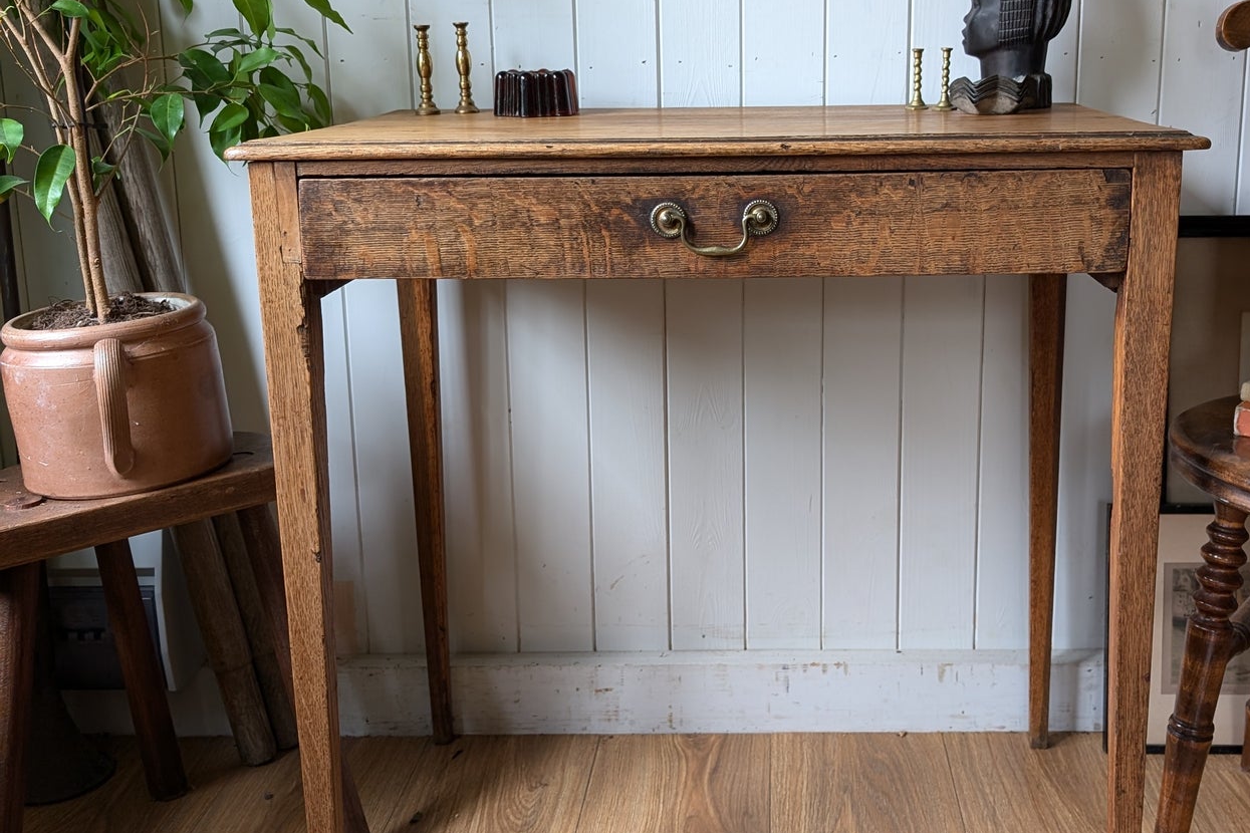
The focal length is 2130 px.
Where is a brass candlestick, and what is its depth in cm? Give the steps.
Pixel: (425, 74)
Opposite edges: (422, 25), (426, 115)
Apparent span = √((426 - 422)² + (115 - 25)²) = 90 px
True span ≈ 9.0 cm
Distance from the camera = focal length · true span / apparent span = 2130 · 9.0 / 90 = 213.0 cm
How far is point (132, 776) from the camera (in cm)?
225.9
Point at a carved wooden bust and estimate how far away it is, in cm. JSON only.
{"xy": [1017, 3], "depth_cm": 203.3}
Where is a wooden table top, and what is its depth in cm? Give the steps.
Pixel: (721, 133)
Opposite edges: (227, 156), (1207, 142)
Apparent span = √((1207 - 227)² + (156 - 142)²) = 980 px
True span ≈ 83.0 cm
Distance from the camera = focal length · true span / apparent span = 2130 · 83.0 / 980 = 180.4 cm
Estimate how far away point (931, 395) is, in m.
2.288
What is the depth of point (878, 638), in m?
2.349
